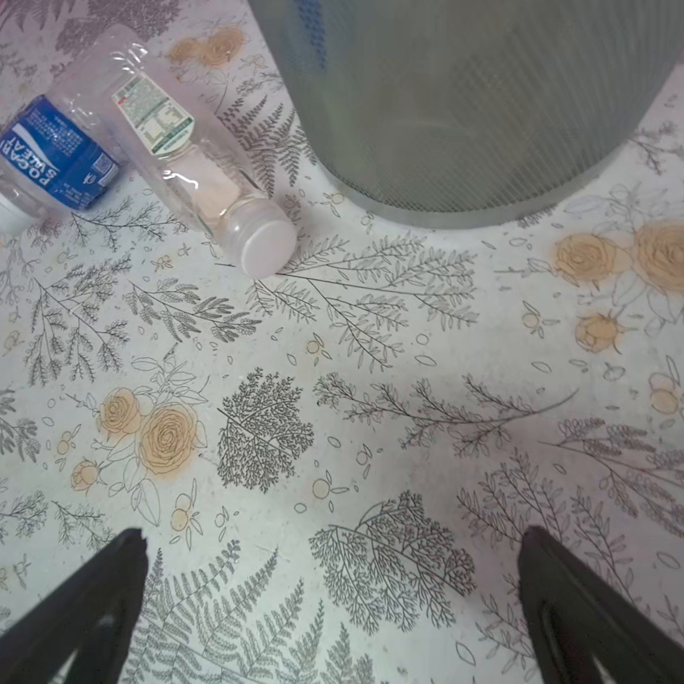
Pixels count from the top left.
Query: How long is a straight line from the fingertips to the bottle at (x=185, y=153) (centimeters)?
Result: 21.1 cm
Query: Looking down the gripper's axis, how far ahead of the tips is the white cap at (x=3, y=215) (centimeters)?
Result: 22.0 cm
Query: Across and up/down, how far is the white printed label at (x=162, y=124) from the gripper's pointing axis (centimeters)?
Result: Left 9.8 cm; up 8.9 cm
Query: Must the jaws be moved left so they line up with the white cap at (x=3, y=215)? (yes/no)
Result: Yes
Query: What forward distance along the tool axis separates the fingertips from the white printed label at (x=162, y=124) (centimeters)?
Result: 19.5 cm
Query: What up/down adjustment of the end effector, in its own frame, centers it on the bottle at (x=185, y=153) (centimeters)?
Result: Up 7.5 cm
